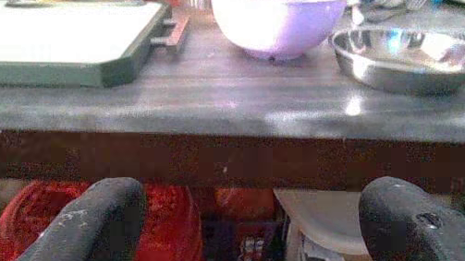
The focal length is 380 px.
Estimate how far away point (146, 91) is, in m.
0.316
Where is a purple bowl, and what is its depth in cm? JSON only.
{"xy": [276, 17], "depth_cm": 33.4}
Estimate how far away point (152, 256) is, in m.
0.519
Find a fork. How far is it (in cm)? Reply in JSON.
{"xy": [418, 1], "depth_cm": 66.5}
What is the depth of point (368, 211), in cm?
9.6
